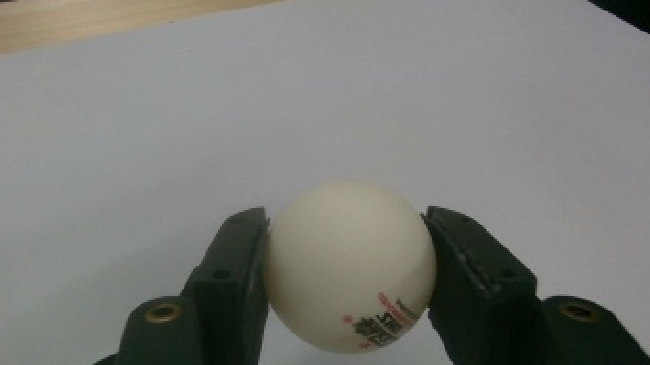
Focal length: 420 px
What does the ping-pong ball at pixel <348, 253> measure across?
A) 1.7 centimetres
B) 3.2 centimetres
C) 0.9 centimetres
B) 3.2 centimetres
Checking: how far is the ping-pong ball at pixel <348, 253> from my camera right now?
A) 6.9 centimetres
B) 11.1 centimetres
A) 6.9 centimetres
